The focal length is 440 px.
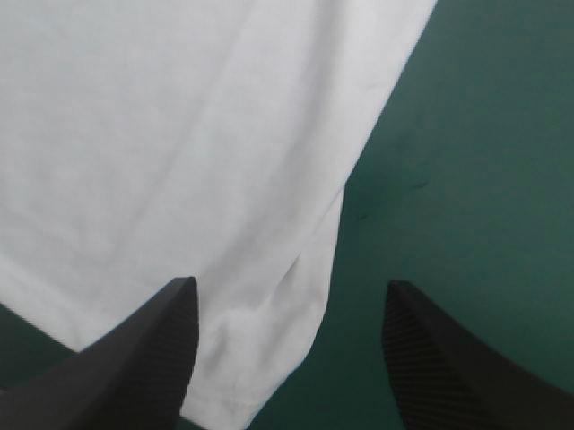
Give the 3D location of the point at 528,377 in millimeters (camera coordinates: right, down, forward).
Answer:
(41, 31, 75)

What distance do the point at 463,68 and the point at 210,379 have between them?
203 millimetres

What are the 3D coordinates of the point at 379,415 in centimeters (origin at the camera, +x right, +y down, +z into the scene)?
(5.0, 11.8, 23.8)

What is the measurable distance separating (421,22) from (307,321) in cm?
15.4

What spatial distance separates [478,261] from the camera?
0.719ft

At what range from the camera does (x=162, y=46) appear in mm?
212

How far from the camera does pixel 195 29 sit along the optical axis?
20.9 centimetres

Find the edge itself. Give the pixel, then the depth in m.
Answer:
(289, 286), 0.231 m

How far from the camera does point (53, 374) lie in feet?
0.242

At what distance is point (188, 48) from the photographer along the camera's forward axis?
0.694ft

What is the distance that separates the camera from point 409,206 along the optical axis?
0.218 metres

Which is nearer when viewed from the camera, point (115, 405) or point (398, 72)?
point (115, 405)

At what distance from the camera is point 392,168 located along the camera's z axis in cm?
21.5

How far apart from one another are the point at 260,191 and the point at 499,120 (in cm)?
11.8

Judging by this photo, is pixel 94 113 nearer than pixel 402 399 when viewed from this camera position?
No

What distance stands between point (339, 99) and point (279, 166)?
0.141ft

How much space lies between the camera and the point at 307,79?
0.208 m

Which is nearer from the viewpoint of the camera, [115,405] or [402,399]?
[115,405]
